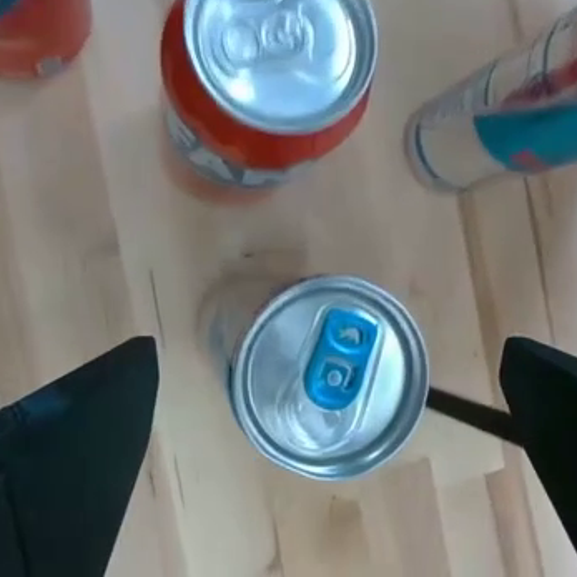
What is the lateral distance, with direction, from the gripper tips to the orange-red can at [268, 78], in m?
left 0.017 meters
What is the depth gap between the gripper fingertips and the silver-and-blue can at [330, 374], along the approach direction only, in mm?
23 millimeters
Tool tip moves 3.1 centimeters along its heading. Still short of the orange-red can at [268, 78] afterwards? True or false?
true
